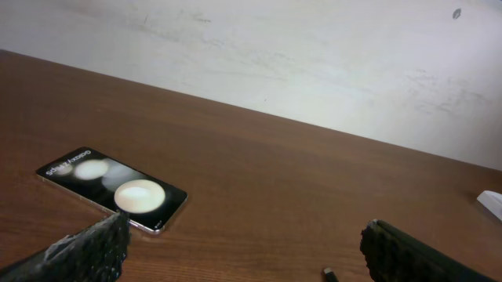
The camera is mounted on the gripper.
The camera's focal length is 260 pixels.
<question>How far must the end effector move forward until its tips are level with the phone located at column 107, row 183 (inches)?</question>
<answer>7.0</answer>
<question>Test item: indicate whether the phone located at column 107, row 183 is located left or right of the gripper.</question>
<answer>left</answer>
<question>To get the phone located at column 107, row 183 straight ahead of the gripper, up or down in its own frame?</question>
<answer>down</answer>
